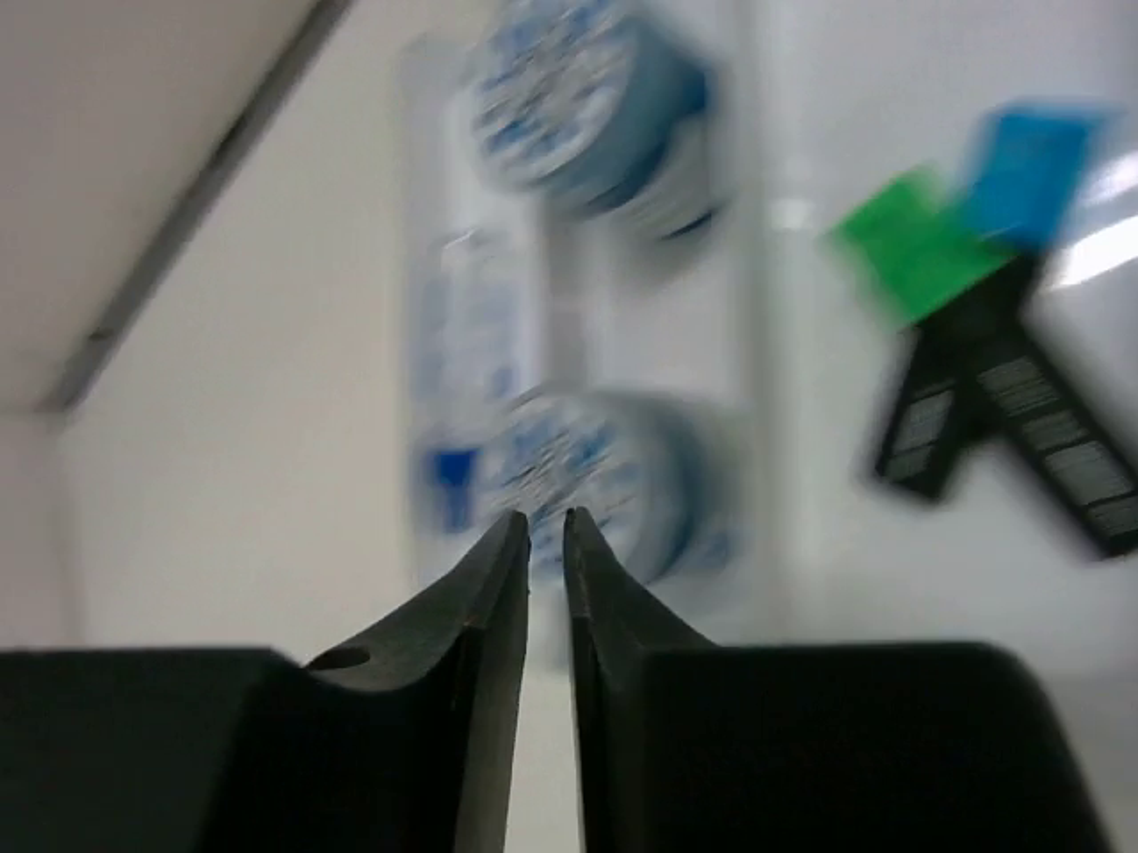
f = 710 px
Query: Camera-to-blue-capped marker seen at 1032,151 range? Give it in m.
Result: 0.174
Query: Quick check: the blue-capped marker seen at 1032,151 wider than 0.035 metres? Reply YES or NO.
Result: NO
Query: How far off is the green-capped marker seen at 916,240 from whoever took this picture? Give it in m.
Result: 0.194
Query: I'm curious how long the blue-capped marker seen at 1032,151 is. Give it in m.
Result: 0.037
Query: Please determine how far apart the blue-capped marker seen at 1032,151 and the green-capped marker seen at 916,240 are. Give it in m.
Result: 0.033
